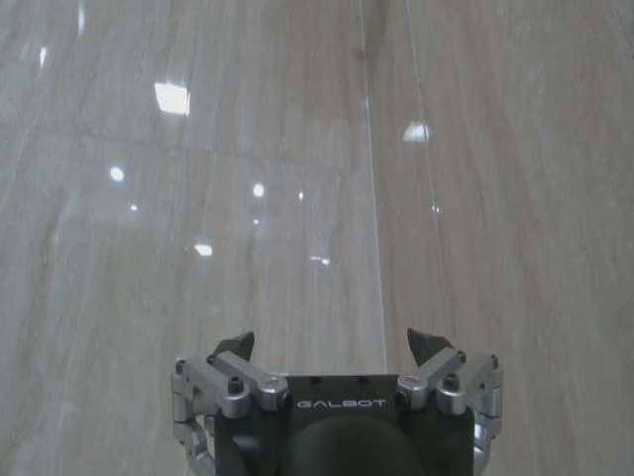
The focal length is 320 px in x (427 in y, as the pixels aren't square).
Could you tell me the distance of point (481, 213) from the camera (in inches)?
17.55

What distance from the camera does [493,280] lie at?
41.7cm

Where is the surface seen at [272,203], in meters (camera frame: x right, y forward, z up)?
(-0.112, 0.765, 0.069)

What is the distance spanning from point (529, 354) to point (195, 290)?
0.585 meters

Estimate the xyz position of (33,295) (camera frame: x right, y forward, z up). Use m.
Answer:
(-0.542, 0.600, -0.075)

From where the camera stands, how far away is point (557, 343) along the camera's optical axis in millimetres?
325

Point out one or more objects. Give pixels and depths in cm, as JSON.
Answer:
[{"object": "glossy tiled wall", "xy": [298, 168], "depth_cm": 80.9}]

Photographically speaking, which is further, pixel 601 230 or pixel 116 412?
pixel 116 412

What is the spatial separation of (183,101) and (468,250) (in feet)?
2.291

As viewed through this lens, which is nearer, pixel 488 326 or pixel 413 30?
pixel 488 326

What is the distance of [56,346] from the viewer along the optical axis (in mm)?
581

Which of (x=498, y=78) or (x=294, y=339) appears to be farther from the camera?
(x=294, y=339)

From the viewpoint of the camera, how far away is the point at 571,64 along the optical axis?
0.322m

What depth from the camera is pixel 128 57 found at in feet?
2.618

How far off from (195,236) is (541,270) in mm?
627

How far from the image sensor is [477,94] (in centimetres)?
46.1

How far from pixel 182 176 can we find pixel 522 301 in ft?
2.243

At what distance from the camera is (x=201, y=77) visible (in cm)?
82.6
